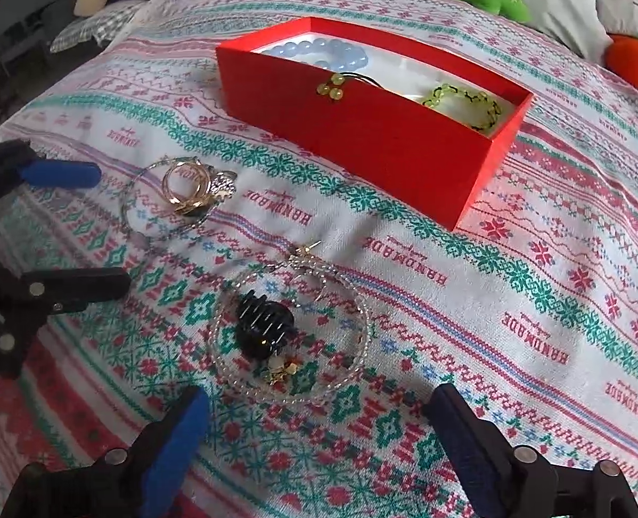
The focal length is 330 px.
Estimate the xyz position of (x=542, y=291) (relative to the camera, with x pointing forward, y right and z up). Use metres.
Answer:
(0.133, 0.109, -0.012)

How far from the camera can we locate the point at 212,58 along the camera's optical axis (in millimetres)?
250

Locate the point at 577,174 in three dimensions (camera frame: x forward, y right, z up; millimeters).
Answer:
(179, 186, 69)

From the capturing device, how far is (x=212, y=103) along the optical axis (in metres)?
0.221

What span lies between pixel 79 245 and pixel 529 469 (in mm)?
212

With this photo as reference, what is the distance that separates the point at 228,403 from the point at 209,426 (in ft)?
0.037

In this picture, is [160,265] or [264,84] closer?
[160,265]

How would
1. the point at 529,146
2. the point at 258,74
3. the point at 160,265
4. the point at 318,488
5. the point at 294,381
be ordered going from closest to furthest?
the point at 318,488
the point at 294,381
the point at 160,265
the point at 258,74
the point at 529,146

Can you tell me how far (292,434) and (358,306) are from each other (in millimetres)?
56

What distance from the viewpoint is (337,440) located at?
0.095m

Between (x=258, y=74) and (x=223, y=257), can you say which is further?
(x=258, y=74)

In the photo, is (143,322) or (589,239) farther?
(589,239)

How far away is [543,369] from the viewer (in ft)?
0.370

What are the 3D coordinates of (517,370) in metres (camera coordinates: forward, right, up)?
(0.114, 0.084, -0.044)

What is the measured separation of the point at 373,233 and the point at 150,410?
120 mm

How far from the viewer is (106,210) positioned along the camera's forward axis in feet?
0.532

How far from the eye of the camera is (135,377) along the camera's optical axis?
104mm

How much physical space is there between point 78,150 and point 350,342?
9.77 inches

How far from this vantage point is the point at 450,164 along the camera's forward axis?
0.423ft

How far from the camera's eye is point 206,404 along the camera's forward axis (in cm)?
9.6

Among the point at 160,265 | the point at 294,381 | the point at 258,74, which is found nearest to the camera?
the point at 294,381

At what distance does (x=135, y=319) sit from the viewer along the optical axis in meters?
0.119

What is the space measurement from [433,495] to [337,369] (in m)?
0.058
